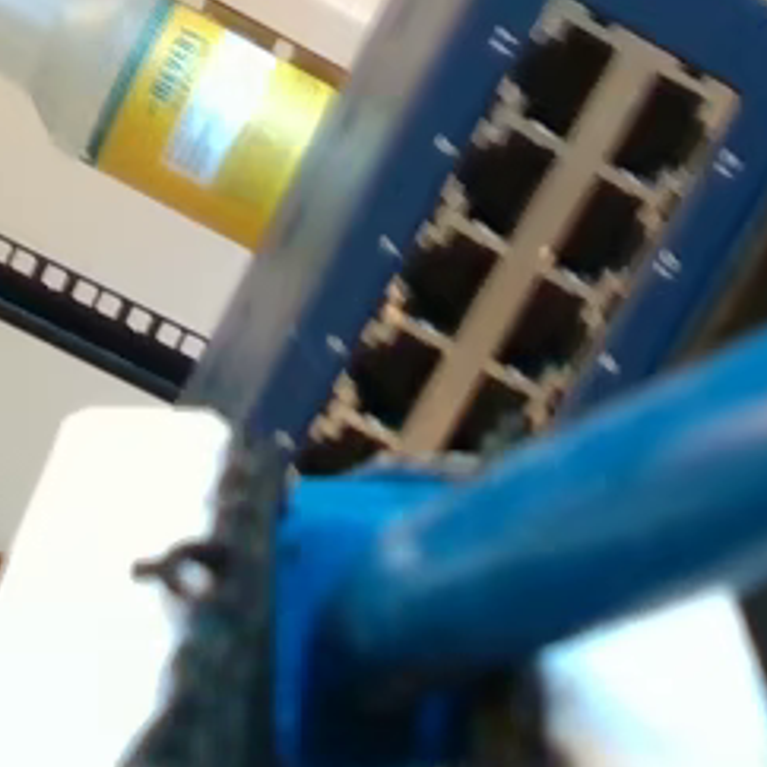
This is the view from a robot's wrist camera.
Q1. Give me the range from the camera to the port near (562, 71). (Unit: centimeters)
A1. 25.4 cm

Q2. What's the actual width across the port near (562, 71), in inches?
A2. 0.4 in

